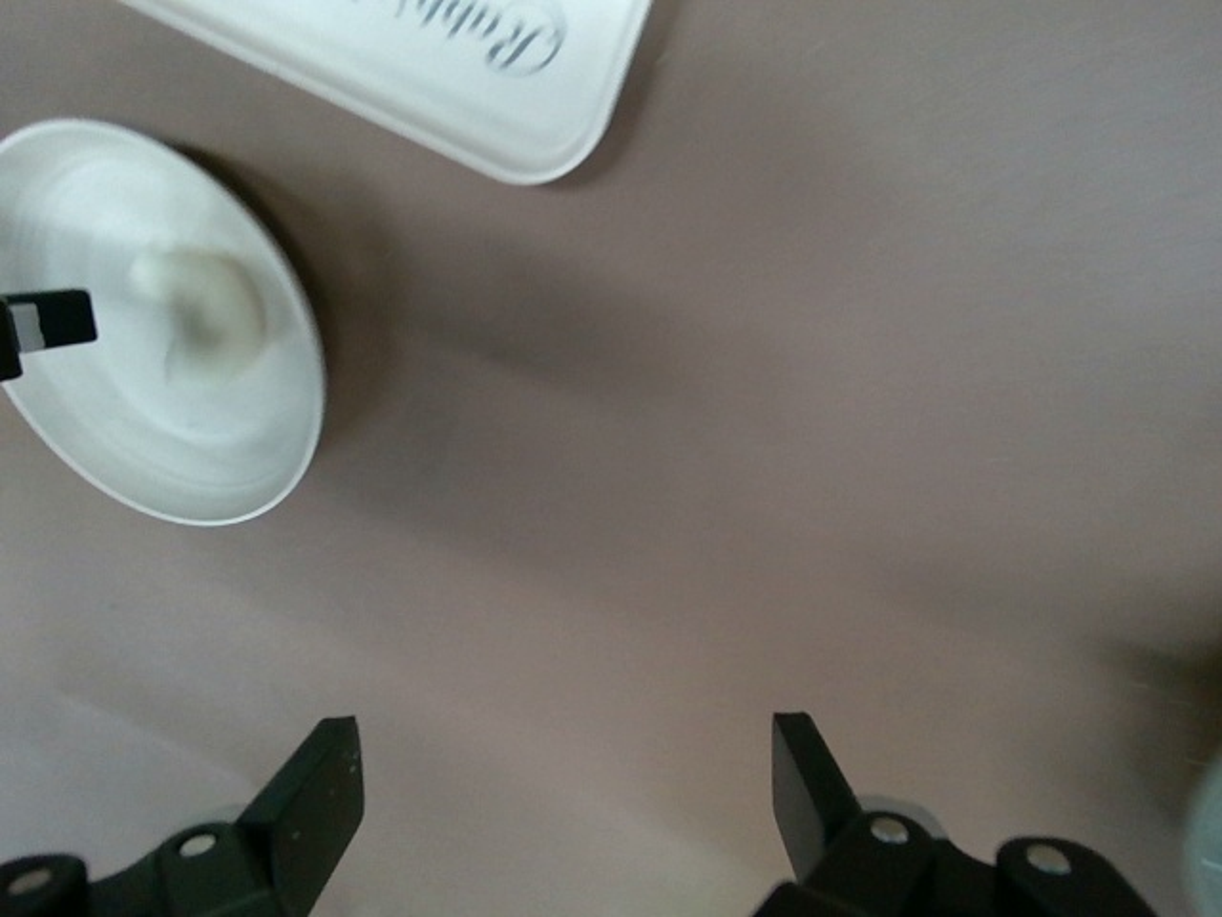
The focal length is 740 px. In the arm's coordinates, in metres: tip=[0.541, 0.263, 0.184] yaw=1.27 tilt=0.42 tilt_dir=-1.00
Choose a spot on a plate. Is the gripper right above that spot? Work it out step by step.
Plate: at (111, 214)
Spot straight below the gripper: (704, 423)
Error right in the picture ≈ -0.292 m
Error up in the picture ≈ 0.083 m
Picture right, in the arm's axes = (cos(yaw), sin(yaw)) = (cos(1.27), sin(1.27)) = (0.296, 0.955)
Picture up, in the arm's axes = (-sin(yaw), cos(yaw)) = (-0.955, 0.296)
Move = error right * picture right + error up * picture up = -0.292 * (0.296, 0.955) + 0.083 * (-0.955, 0.296) = (-0.166, -0.254) m
New position = tip + move = (0.541, 0.263) + (-0.166, -0.254) = (0.375, 0.009) m
Length of the move = sqrt((-0.166)^2 + (-0.254)^2) = 0.303 m
Lined up (within 0.02 m)? 0.303 >= 0.02, so no
